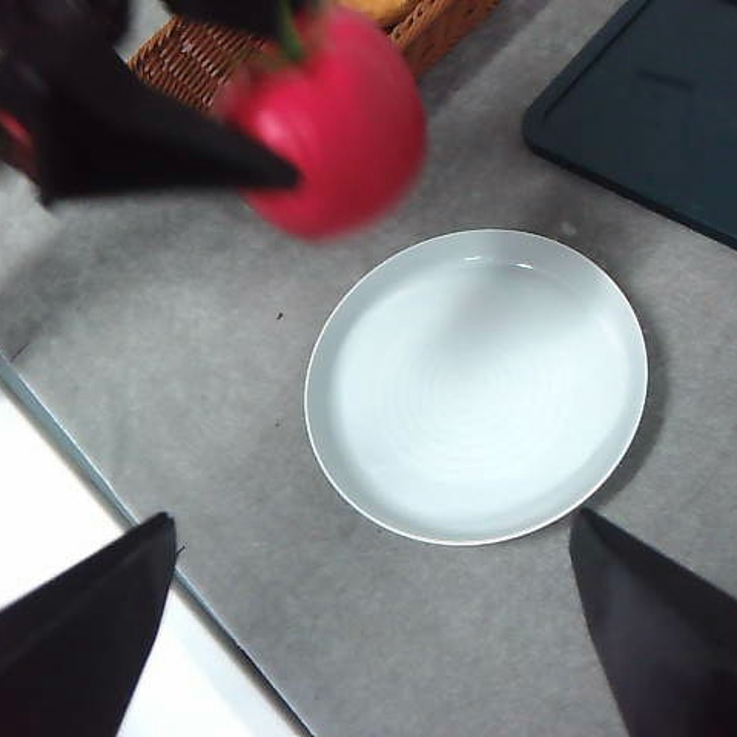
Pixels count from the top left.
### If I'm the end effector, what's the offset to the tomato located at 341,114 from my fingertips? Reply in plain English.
Roughly 1.1 cm to the left, 6.7 cm up and 13.5 cm forward.

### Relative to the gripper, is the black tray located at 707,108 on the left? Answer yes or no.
no

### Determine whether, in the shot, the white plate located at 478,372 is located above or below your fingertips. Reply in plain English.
In the shot, the white plate located at 478,372 is above the fingertips.

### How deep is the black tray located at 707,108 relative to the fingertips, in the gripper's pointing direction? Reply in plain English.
Around 33.2 cm forward.

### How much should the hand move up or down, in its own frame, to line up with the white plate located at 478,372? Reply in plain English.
The up/down move of the end effector in its own frame that lines it up with the white plate located at 478,372 is 7.1 cm down.

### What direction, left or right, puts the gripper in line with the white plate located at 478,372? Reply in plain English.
It's right for the white plate located at 478,372.

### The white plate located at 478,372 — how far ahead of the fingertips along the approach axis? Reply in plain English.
Roughly 25.5 cm.

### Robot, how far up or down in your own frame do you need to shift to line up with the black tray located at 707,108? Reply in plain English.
Should be 6.6 cm up.

